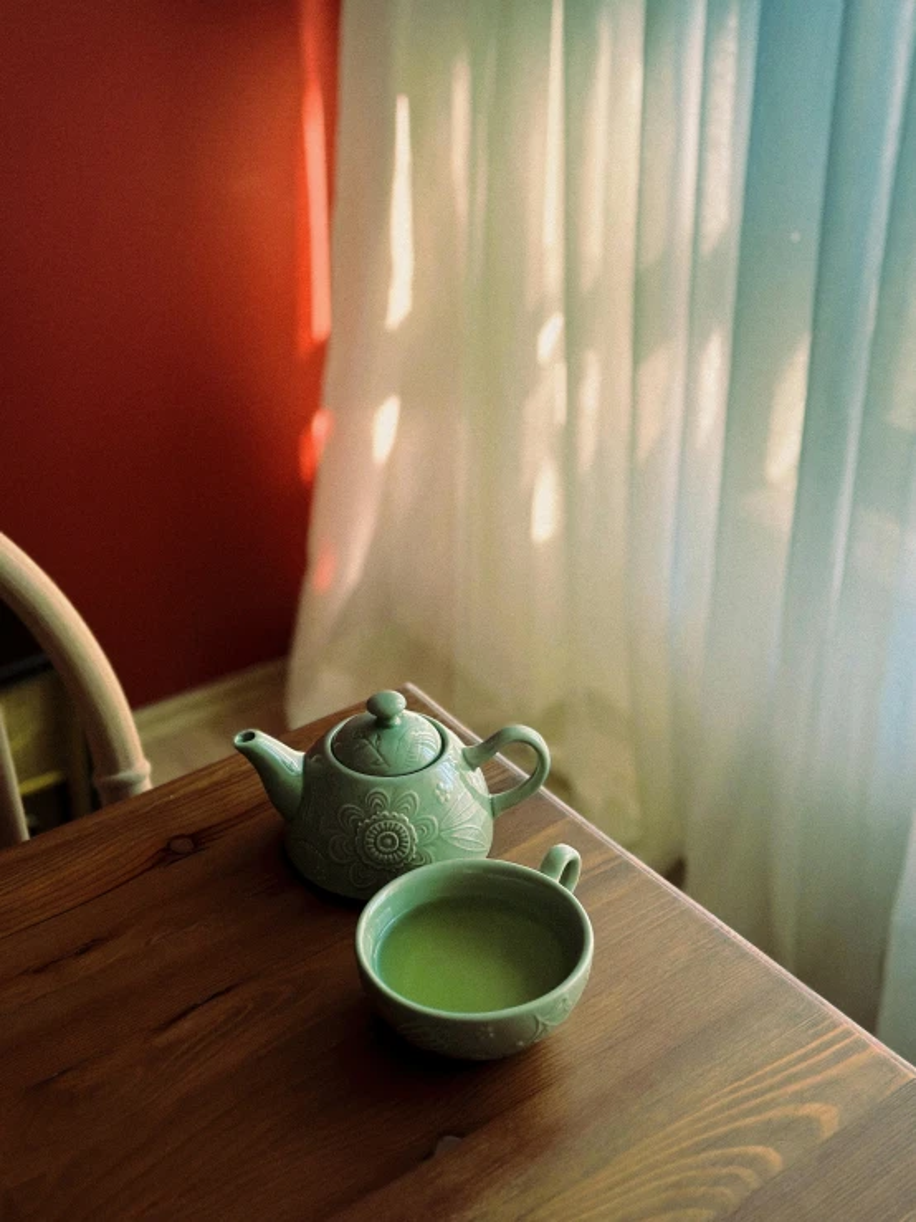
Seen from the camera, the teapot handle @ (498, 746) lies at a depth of 1179 millimeters.
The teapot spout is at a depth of 1177 millimeters.
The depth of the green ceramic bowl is 1116 millimeters.
